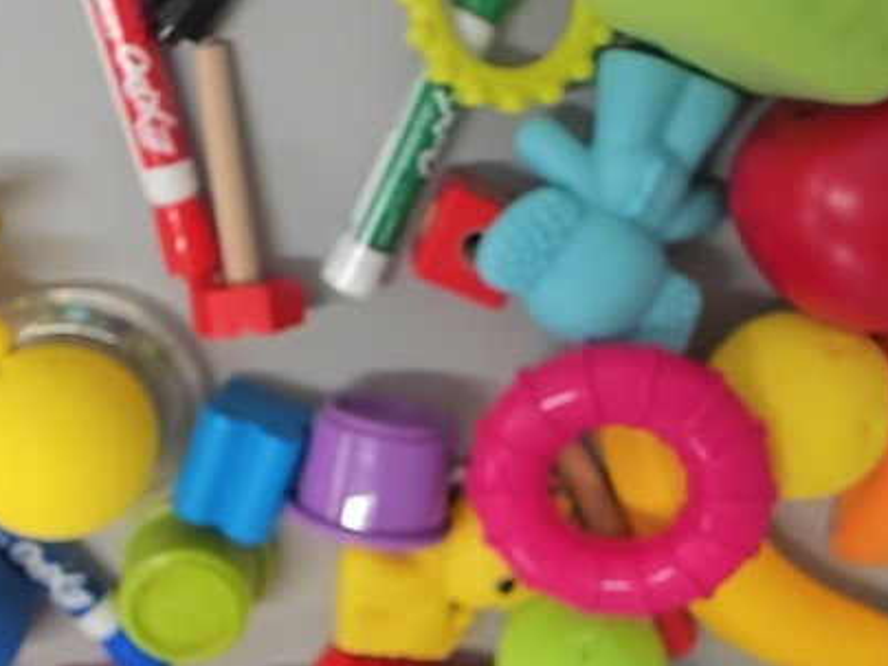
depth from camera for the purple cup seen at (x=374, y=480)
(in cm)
35.7cm
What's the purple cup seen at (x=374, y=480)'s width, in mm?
48mm
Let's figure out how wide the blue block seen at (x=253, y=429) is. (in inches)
1.4in
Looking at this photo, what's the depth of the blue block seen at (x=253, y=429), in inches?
14.4in
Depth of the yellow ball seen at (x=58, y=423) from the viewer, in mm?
343mm
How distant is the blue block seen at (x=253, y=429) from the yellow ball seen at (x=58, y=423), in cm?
6.1cm
